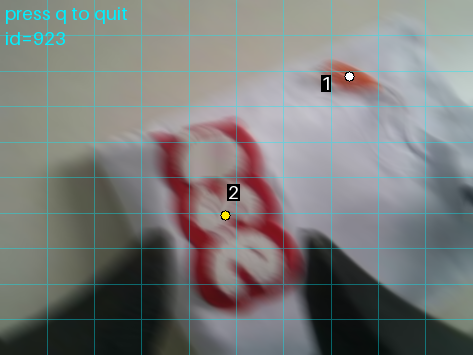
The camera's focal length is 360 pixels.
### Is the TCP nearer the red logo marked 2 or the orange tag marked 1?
It's the red logo that's closer.

